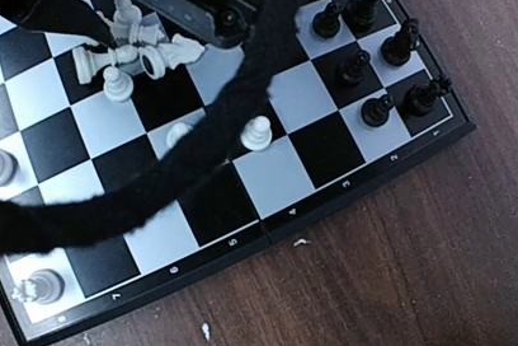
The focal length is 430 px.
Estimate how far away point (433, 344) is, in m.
0.213
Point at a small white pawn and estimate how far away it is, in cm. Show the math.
Pixel: (118, 85)
Edge pixels: (118, 69), (118, 102)
Apparent size = 102 − 69 = 33 px
True size ≈ 1.7 cm
Distance from the camera = focal length × true size ÷ apparent size = 430 × 1.7 ÷ 33 = 22.2 cm
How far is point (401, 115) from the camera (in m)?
0.227
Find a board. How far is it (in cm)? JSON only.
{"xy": [14, 98], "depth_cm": 21.7}
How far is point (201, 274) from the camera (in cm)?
20.3
